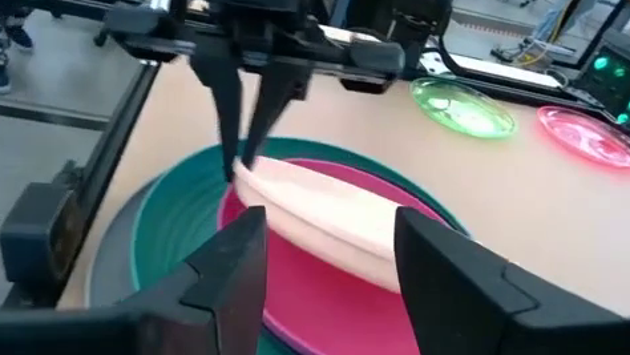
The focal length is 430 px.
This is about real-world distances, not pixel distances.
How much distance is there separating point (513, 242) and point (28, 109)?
1878 mm

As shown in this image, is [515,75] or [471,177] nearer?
[471,177]

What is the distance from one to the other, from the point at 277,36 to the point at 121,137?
0.22 metres

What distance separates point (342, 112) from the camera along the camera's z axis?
0.55m

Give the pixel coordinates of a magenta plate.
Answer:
(331,306)

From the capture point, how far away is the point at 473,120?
2.033 ft

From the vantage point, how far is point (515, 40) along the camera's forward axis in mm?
4273

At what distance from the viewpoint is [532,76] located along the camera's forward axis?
0.83 meters

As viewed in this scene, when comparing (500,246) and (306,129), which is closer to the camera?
(500,246)

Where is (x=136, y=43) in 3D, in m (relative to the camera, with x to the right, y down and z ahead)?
(-0.109, -0.081, 0.253)

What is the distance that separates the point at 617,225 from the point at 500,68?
0.42 m

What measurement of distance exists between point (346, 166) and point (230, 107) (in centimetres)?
13.0

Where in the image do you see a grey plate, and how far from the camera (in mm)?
[112,253], 270 mm

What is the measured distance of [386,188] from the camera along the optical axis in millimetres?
355

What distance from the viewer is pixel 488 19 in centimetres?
436.7

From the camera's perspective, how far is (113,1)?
0.63m

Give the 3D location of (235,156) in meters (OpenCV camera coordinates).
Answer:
(-0.049, -0.013, 0.264)

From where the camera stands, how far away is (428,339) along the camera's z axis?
0.299 ft

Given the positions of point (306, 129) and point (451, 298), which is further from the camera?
point (306, 129)
